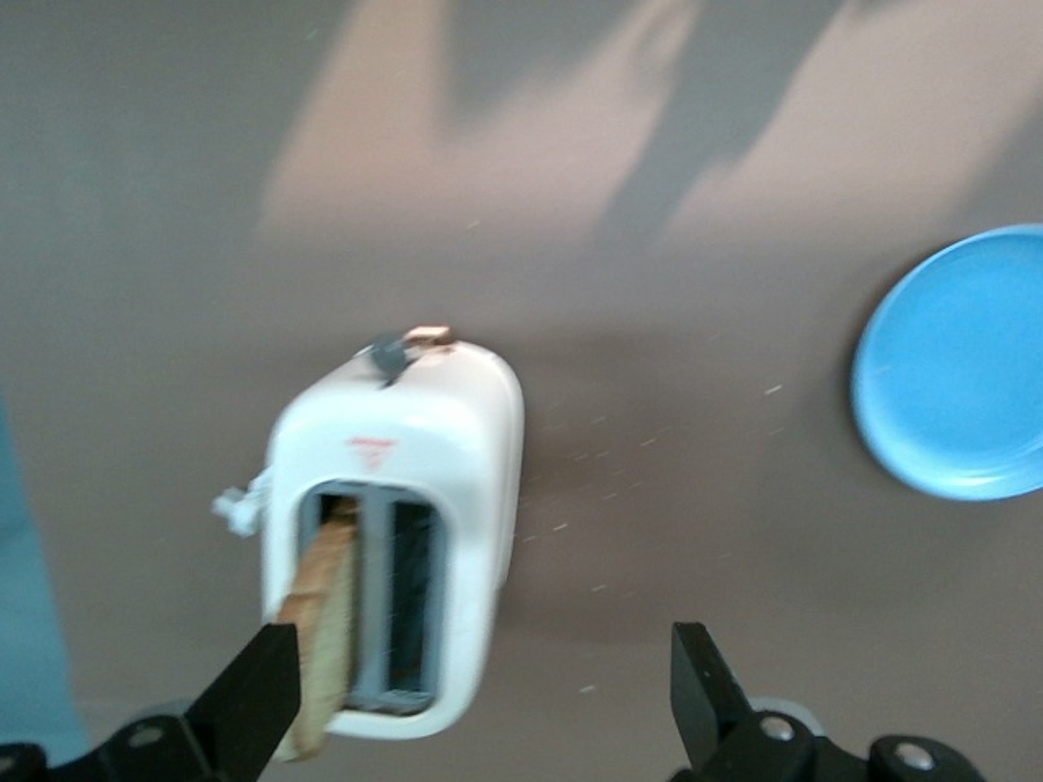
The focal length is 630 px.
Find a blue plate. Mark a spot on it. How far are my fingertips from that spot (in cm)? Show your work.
Where the fingertips would meet: pixel (487, 636), depth ≈ 16.4 cm
Blue plate: pixel (947, 383), depth ≈ 46.8 cm
Forward = object depth - fingertip depth = 46.8 - 16.4 = 30.4 cm
Right of the fingertips ≈ 32.5 cm
Down from the fingertips ≈ -7.3 cm
Distance = √(forward² + right² + down²) = √(30.4² + 32.5² + (-7.3)²) = 45.1 cm
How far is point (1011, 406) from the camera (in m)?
0.469
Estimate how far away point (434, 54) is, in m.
0.432
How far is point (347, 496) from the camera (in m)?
0.357
